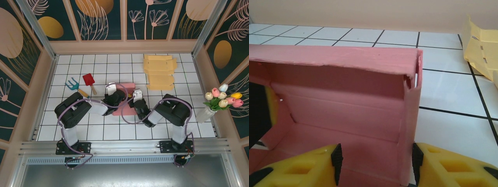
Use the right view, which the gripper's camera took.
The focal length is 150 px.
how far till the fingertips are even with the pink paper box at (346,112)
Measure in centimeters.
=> 6.3
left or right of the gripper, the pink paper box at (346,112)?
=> left
